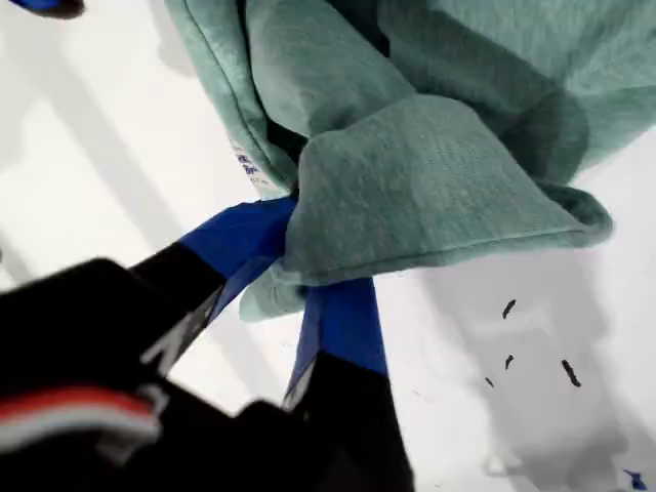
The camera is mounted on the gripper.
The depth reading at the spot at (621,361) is 0.209 metres.
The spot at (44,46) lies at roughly 0.236 metres from the camera.
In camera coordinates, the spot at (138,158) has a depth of 0.256 metres.
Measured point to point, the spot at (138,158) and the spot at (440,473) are 0.253 metres apart.
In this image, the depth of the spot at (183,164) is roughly 0.246 metres.
